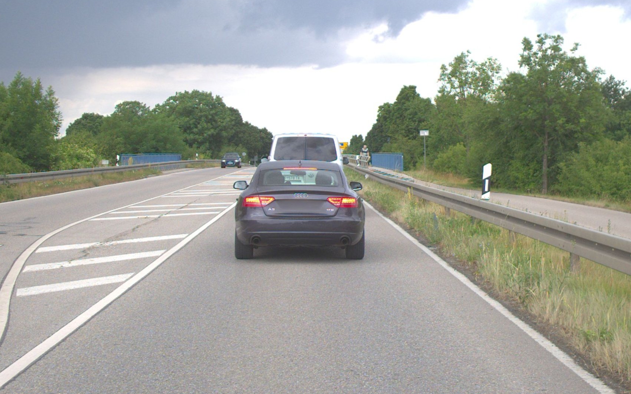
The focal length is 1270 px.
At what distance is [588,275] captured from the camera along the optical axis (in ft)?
43.4

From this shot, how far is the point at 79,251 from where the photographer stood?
19.0 meters

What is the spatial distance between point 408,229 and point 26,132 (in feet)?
130

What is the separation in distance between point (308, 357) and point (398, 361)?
0.67 metres

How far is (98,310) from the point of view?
39.3 feet

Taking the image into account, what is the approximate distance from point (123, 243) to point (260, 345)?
1088 cm

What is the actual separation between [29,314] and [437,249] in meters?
9.01

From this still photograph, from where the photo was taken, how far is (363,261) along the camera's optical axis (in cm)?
1755

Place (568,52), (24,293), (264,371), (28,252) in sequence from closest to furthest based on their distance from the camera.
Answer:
(264,371) < (24,293) < (28,252) < (568,52)

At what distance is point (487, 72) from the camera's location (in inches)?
2414

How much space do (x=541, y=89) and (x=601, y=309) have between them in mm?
36786

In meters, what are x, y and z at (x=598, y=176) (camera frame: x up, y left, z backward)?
(0.69, -9.29, -41.79)

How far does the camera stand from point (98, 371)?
346 inches

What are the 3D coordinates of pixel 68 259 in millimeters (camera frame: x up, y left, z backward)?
(-862, 3433, -17687)

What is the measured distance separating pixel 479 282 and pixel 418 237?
24.4 ft

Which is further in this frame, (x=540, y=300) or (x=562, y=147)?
(x=562, y=147)

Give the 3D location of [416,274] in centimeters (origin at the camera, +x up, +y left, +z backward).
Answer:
(-96, -125, -1580)

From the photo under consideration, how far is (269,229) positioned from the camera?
1699 cm

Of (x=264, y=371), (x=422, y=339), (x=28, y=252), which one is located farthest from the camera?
(x=28, y=252)

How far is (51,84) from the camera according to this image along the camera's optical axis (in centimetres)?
6148

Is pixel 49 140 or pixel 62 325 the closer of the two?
pixel 62 325

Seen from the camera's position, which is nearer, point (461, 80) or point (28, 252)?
point (28, 252)

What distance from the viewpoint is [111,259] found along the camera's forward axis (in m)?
17.7
